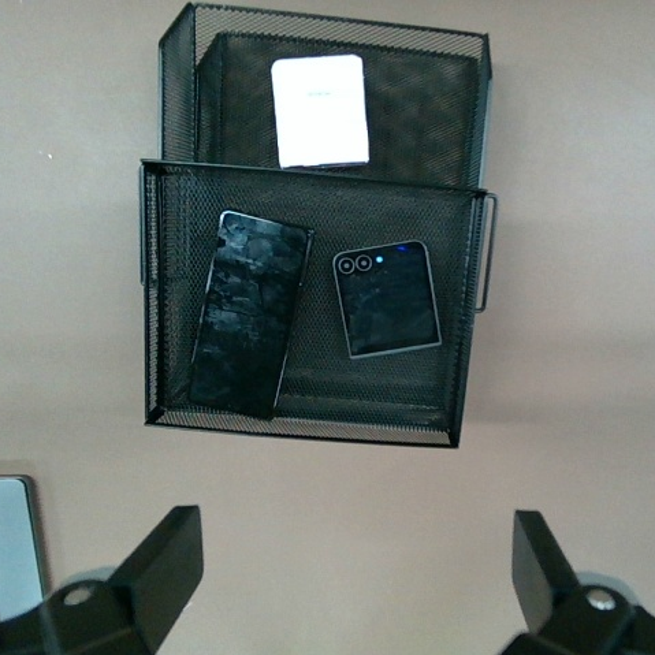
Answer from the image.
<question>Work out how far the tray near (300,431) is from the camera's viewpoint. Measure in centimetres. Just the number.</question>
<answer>41.4</answer>
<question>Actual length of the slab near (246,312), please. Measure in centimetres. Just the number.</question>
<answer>15.1</answer>
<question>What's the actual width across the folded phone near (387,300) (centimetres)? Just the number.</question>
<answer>7.1</answer>
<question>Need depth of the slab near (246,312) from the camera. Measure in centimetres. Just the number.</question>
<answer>40.7</answer>
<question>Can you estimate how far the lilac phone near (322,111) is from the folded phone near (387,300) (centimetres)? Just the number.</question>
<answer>22.0</answer>
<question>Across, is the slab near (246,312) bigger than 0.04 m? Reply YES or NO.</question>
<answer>YES.</answer>
